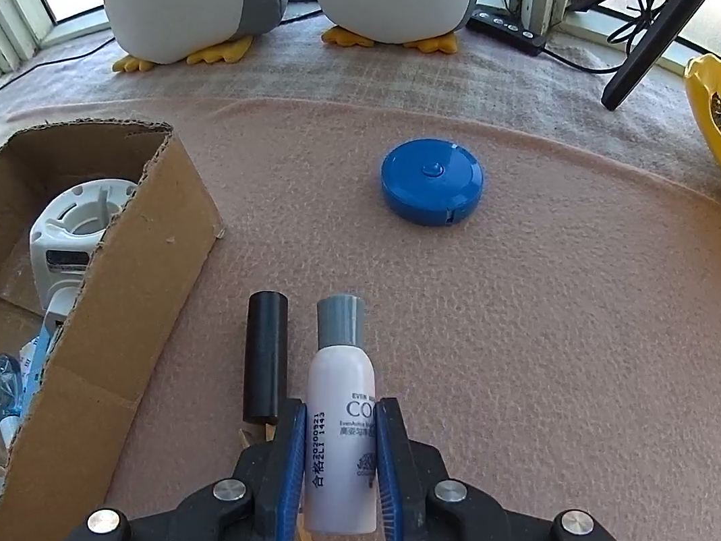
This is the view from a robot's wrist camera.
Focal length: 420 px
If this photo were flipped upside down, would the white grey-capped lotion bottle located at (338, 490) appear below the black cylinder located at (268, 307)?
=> no
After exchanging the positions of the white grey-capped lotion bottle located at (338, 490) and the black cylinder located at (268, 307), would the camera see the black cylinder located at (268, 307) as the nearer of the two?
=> yes
